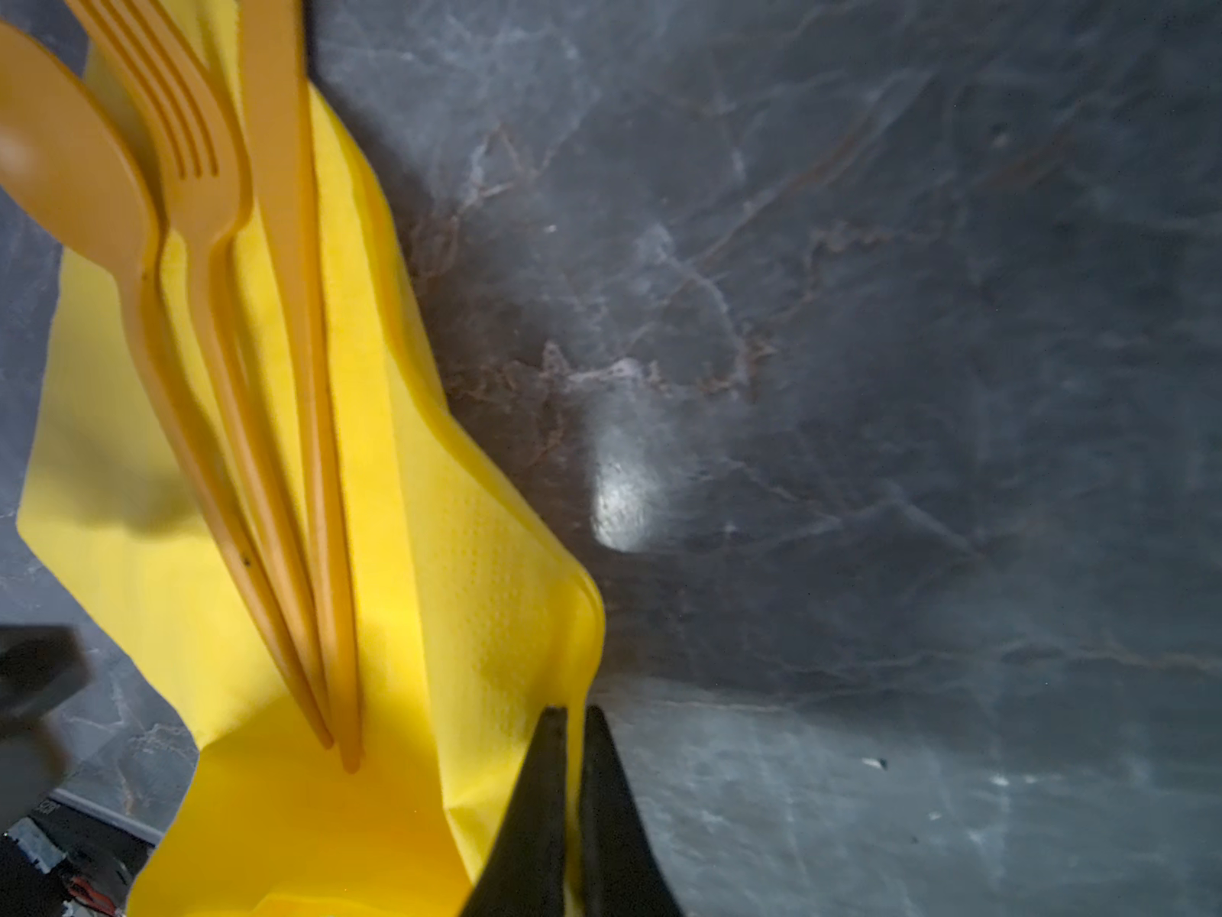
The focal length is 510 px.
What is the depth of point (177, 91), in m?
0.094
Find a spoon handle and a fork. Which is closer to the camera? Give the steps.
Spoon handle: at (147, 326), depth ≈ 11.9 cm
Fork: at (188, 116), depth ≈ 9.5 cm
Comparison: 9.5 < 11.9
Closer to the camera: fork
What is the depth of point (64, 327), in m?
0.140
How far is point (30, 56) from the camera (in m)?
0.100
